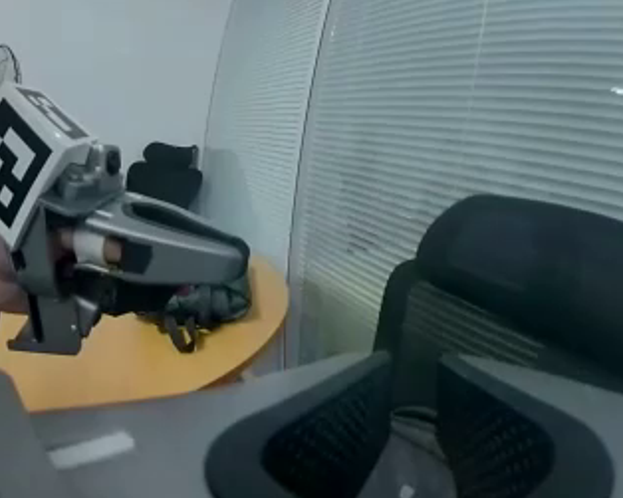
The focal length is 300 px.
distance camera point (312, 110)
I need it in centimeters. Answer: 87.0
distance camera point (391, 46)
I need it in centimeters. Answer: 60.7
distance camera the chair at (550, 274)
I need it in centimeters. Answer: 29.2
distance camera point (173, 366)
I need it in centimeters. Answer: 59.1
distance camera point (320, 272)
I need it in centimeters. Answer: 90.7
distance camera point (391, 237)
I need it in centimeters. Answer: 67.4
